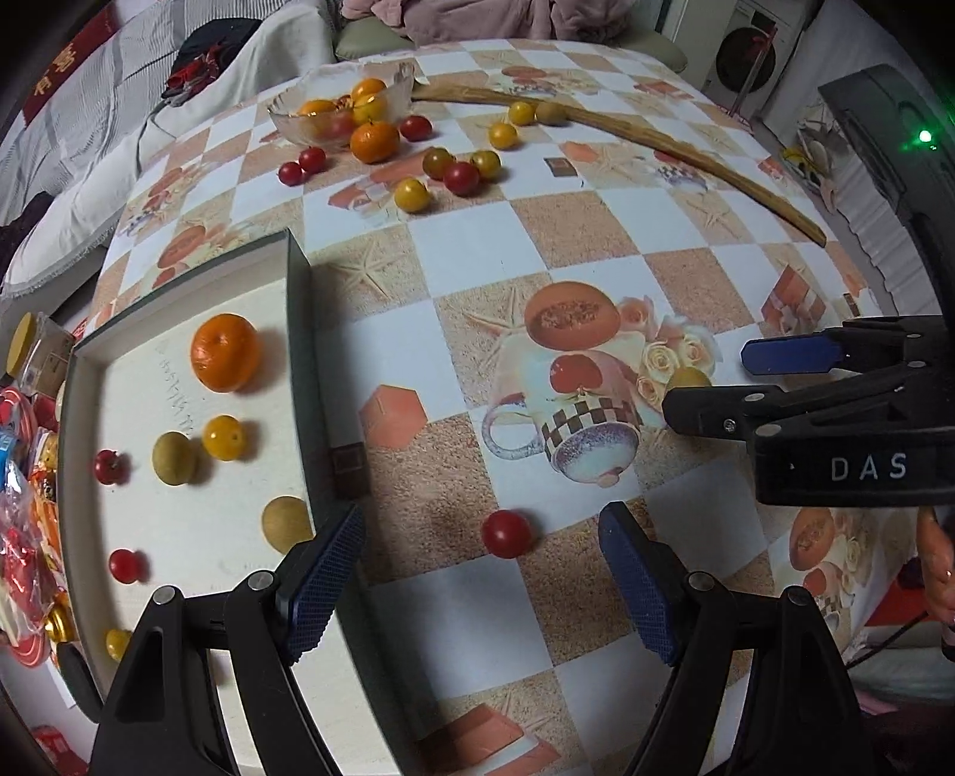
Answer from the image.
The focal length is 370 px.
The yellow tomato located at (224, 437) or the mandarin located at (375, 142): which is more compact in the real world? -> yellow tomato
Judging by the image, which way, down or up, should the mandarin located at (375, 142) go to reach the white tray located at (299, 335)? -> down
Does the yellow tomato located at (224, 437) need moving right or left to be centred horizontally in the frame? -> right
From the camera's viewpoint, does the red cherry tomato located at (508, 533) sit closer or farther than the mandarin located at (375, 142)? -> closer
To get the yellow tomato located at (224, 437) over to the red cherry tomato located at (508, 533), would it have to go right or left in the image? -> right
